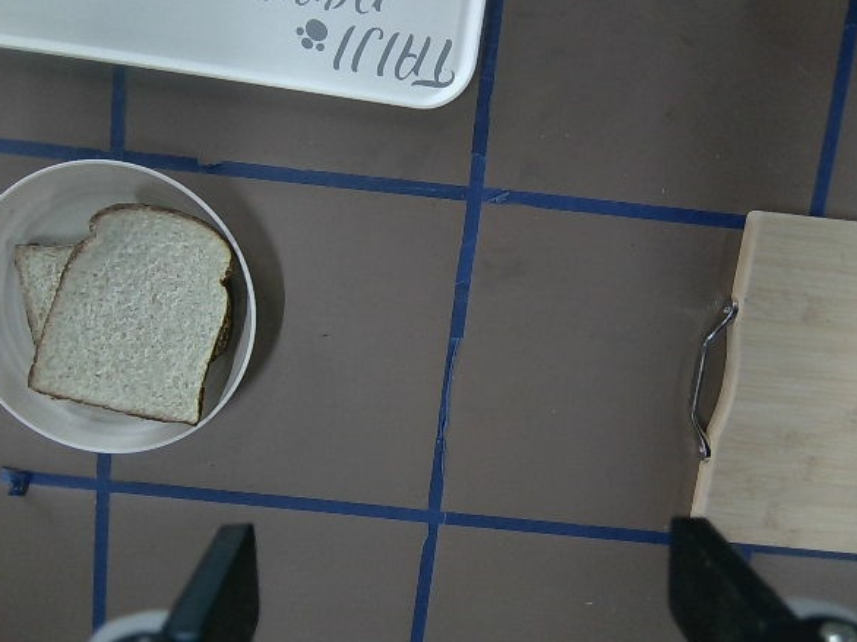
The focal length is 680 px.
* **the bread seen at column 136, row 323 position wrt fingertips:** left 7.2 inches, up 0.3 inches and forward 10.6 inches
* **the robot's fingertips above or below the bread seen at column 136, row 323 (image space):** below
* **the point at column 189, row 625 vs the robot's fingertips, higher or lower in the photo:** lower
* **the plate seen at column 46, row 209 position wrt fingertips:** left 10.0 inches, up 3.1 inches and forward 11.9 inches
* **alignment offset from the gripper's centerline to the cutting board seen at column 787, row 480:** right 10.1 inches and down 4.4 inches
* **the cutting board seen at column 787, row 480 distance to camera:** 18.9 inches
